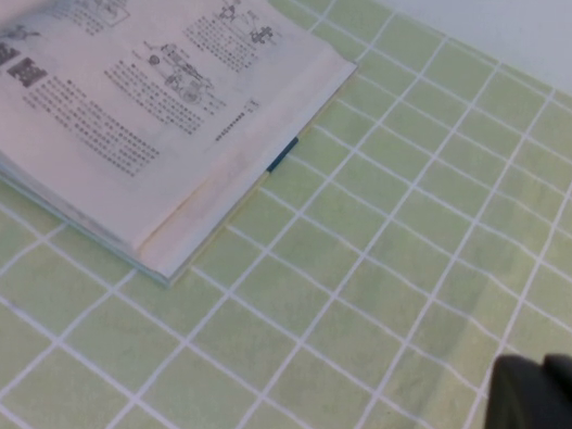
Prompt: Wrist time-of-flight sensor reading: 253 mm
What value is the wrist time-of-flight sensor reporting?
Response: The wrist time-of-flight sensor is reporting 253 mm.

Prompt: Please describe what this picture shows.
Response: An open book with printed text and illustrations lies on a green surface with a white grid pattern, and part of a dark object is visible in the lower right corner.

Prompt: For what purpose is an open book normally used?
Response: Reading

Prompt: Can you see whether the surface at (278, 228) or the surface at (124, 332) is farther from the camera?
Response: The surface at (278, 228).

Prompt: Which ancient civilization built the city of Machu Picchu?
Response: Machu Picchu was built by the Inca civilization.

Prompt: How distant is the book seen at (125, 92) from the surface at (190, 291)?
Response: 139 mm.

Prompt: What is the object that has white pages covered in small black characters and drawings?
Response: An open book

